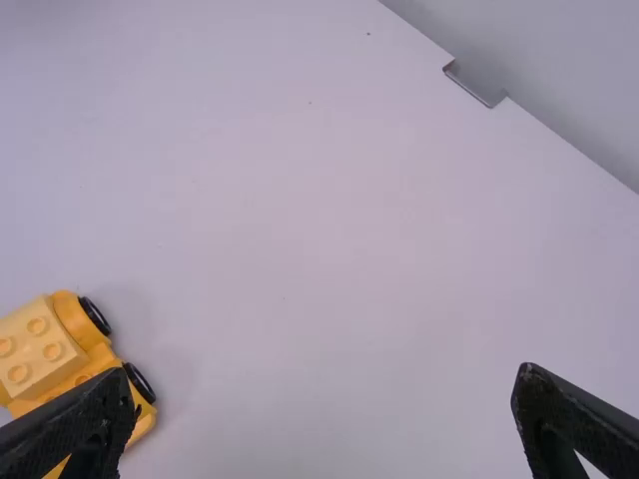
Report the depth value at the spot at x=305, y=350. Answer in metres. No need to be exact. 0.25
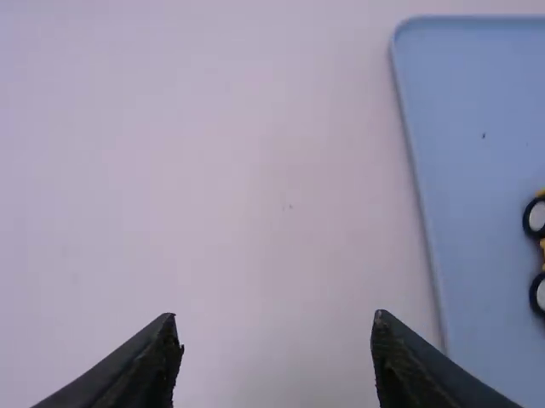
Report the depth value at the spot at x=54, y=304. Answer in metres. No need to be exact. 0.20
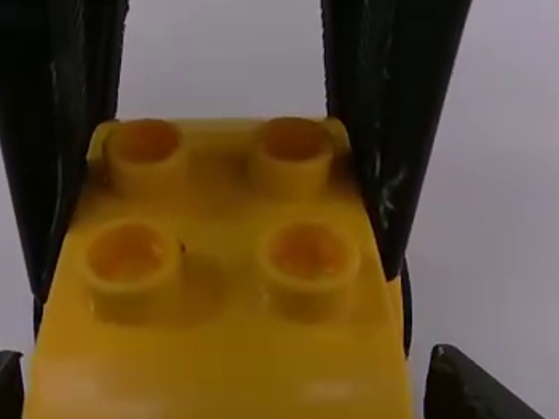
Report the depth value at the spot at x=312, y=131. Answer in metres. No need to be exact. 0.08
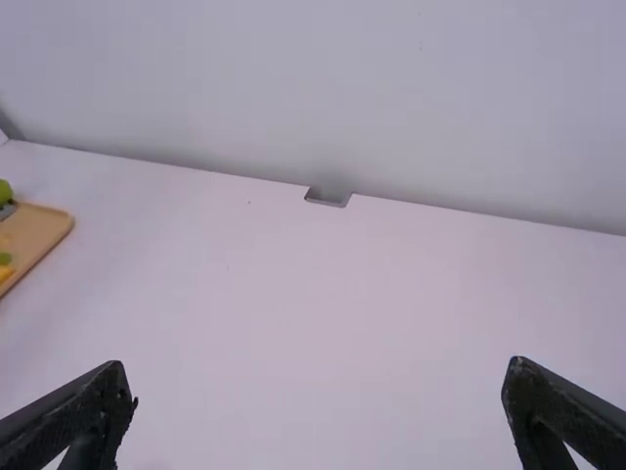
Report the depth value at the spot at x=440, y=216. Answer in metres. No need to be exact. 0.49
